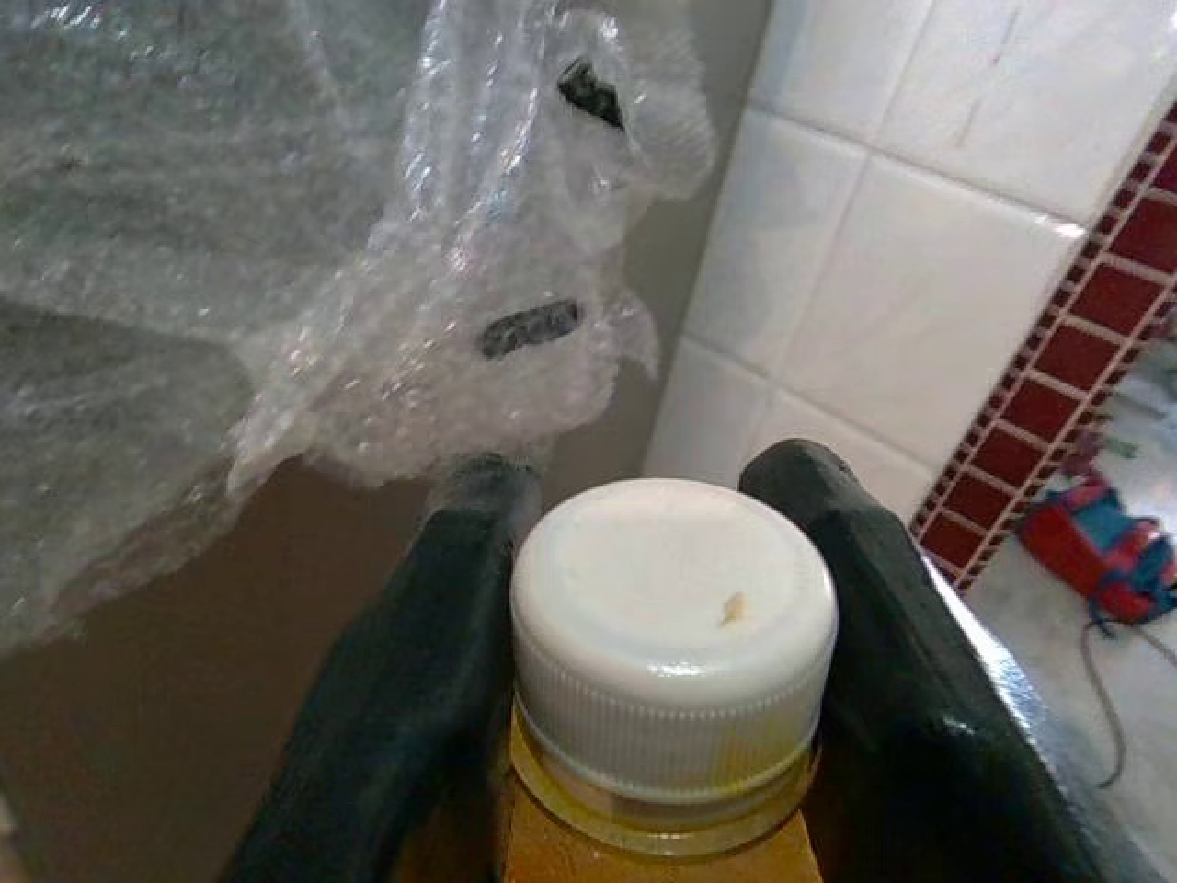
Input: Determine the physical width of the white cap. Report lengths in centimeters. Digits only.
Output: 2.6
